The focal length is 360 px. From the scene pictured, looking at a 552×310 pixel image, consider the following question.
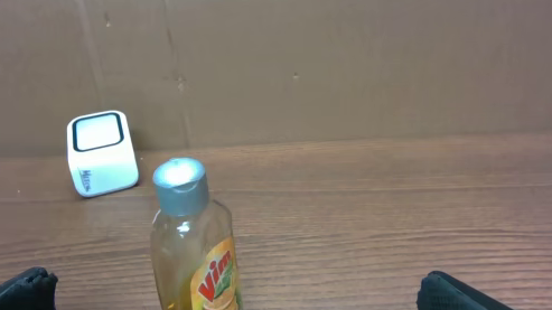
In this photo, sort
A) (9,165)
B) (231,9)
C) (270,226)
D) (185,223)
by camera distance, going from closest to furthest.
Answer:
(185,223)
(270,226)
(231,9)
(9,165)

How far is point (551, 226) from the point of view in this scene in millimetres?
403

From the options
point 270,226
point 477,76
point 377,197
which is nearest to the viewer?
point 270,226

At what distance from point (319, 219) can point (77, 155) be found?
34.4 cm

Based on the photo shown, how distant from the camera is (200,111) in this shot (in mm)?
623

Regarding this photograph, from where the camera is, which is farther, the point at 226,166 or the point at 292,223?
the point at 226,166

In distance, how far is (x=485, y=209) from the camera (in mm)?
435

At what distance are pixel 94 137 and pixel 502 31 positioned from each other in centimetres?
62.1

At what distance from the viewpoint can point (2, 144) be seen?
0.67 meters

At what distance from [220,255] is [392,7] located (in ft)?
1.55

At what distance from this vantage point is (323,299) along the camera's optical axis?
32.5cm

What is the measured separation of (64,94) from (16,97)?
0.316ft

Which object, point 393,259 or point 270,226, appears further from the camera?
point 270,226

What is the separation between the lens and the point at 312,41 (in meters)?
0.57

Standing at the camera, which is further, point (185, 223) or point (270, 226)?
point (270, 226)

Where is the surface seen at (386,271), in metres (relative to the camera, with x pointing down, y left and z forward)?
(0.111, -0.104, 0.353)

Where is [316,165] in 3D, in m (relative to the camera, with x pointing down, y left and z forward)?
(0.015, -0.060, 0.561)

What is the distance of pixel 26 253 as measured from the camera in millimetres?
398

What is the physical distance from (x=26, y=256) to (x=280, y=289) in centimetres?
29.7

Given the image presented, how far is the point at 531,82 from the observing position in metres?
0.59

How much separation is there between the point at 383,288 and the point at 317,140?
342 mm

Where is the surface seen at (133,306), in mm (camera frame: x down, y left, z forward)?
(140, 132, 325)

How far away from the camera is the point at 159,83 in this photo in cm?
60.2
